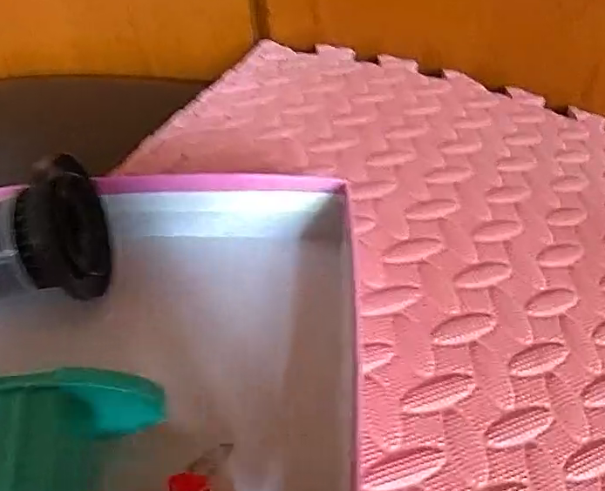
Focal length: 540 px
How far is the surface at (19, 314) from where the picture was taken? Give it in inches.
7.6 inches
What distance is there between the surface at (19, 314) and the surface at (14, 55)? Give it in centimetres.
45.5 centimetres
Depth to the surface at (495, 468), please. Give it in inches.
6.1 inches
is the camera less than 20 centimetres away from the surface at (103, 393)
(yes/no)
Yes
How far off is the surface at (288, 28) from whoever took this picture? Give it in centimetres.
39.4 centimetres
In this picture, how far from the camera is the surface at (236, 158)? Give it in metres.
0.274 metres
